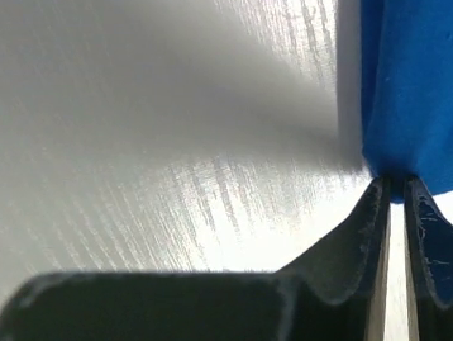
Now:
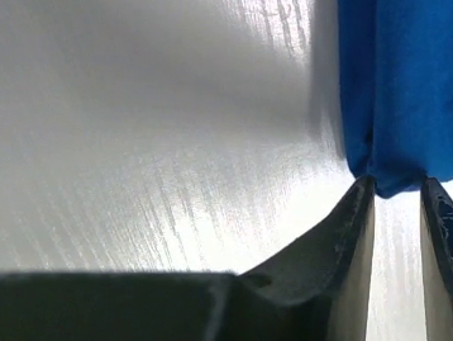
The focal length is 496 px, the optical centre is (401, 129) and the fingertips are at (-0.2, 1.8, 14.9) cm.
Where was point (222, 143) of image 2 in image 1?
[243, 153]
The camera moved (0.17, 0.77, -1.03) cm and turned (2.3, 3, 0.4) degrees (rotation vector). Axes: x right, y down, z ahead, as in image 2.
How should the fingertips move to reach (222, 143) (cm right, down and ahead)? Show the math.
In image 1: (243, 153)
Lens distortion: small
Without the rotation = (243, 153) rotated by (-2.3, -3, -0.4) degrees = (214, 175)
Shift in y = 175 - 143 = 32 px
Pixels from centre = 175 - 129 = 46 px
Depth = (focal length * move down - pixels from centre * move ahead) / shift = (496 * 0.77 - 46 * (-1.03)) / 32 = (381.92 - (-47.38)) / 32 = 429.3 / 32 = 13.4 cm
Right of the camera = (x - centre x) * depth / focal length = (222 - 401) * 13.4 / 496 = -4.8 cm
Down from the camera = (y - centre y) * depth / focal length = (143 - 129) * 13.4 / 496 = 0.4 cm
Offset = (right, down, depth) - fingertips = (-4.8, 0.4, 13.4) - (-0.2, 1.8, 14.9) = (-4.6, -1.4, -1.5) cm
Would closing now pinch that exact spot? no
